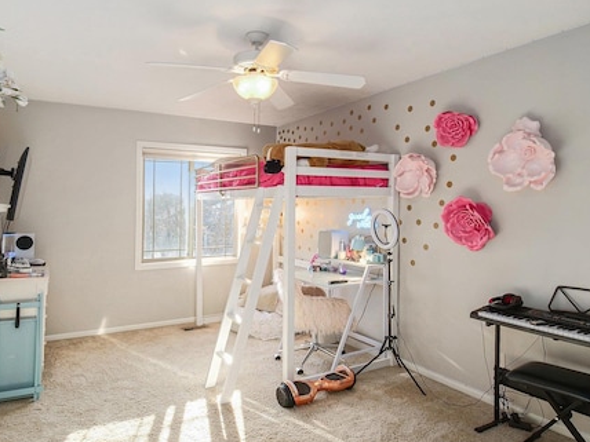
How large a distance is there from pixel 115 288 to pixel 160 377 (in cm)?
165

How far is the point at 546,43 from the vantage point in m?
2.91

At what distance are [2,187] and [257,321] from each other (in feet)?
9.16

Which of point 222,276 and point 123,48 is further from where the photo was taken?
point 222,276

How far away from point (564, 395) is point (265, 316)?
314cm

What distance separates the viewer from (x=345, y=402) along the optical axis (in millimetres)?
3108

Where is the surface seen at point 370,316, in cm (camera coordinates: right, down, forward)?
(72, 93, 431)

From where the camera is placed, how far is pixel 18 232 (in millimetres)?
4310

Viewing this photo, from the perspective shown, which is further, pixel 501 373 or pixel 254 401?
pixel 254 401

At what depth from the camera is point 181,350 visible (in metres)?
4.21

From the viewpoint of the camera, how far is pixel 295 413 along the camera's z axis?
9.63ft

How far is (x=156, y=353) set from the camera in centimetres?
411

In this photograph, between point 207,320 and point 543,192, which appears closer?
point 543,192

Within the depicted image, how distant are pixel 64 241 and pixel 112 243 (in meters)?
0.47

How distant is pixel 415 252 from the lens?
3.72m

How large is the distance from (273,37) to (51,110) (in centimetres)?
277

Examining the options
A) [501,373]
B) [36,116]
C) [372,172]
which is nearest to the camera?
[501,373]

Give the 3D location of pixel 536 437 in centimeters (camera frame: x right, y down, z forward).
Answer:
(138, 124, 251)

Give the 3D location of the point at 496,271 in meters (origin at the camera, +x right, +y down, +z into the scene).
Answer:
(1.39, 0.36, 3.13)

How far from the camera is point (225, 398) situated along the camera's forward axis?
10.0ft

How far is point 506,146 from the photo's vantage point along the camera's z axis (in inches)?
118

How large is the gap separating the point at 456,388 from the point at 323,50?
2622mm

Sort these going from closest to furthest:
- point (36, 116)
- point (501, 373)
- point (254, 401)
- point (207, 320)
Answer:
point (501, 373)
point (254, 401)
point (36, 116)
point (207, 320)
